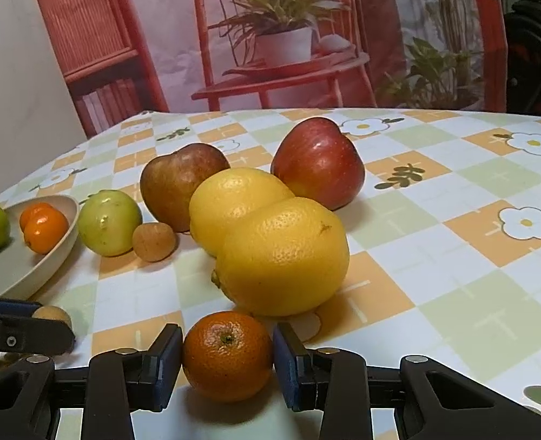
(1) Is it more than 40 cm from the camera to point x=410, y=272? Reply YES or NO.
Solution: NO.
